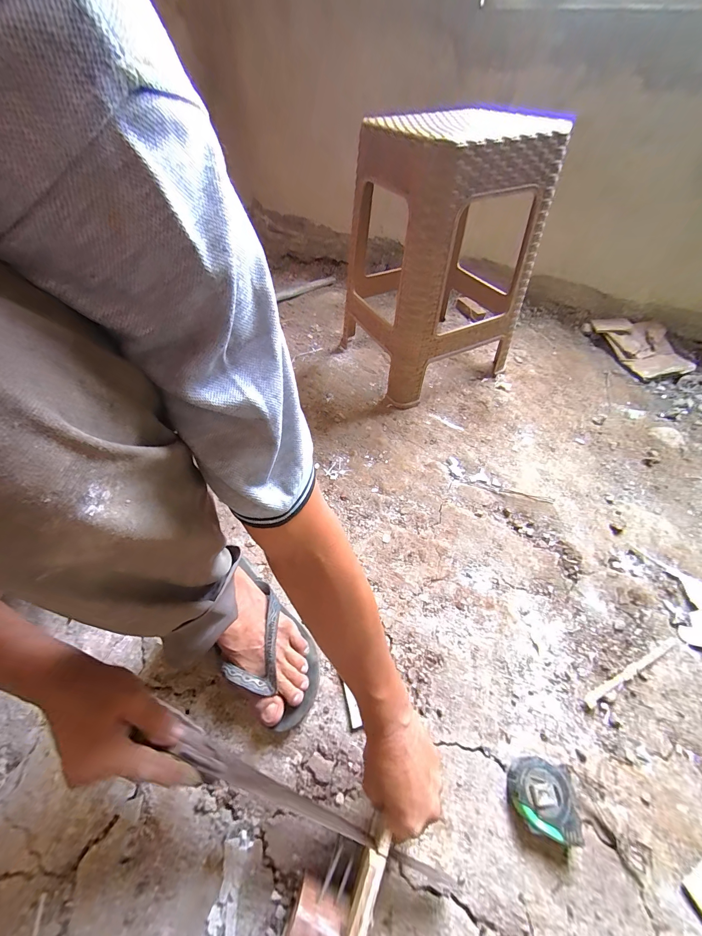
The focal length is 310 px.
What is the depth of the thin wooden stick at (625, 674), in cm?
48.0
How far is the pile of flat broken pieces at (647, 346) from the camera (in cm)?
99.0
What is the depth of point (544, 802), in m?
0.37
